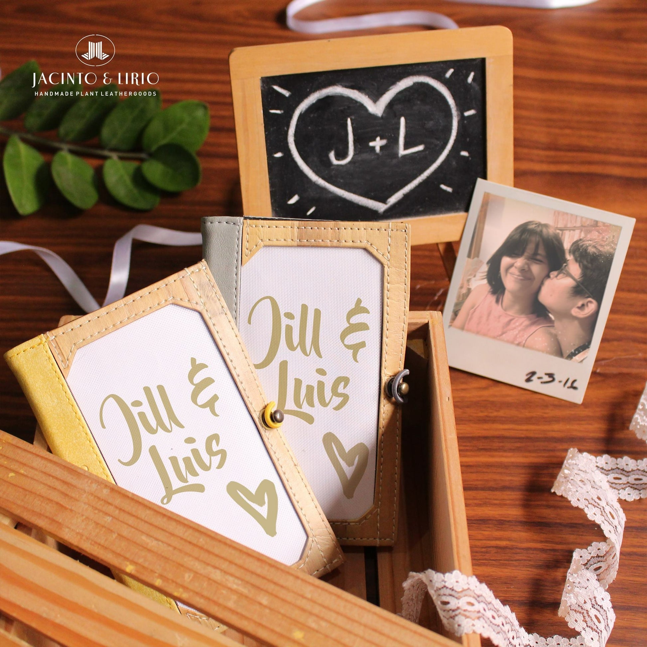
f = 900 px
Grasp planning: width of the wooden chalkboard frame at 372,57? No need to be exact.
I'd say 14 cm.
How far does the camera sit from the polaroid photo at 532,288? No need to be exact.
It's about 51 cm away.
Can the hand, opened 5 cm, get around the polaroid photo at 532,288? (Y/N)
N
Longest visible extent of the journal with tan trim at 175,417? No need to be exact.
That's around 17 cm.
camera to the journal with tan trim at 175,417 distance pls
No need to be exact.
I'd estimate 41 cm.
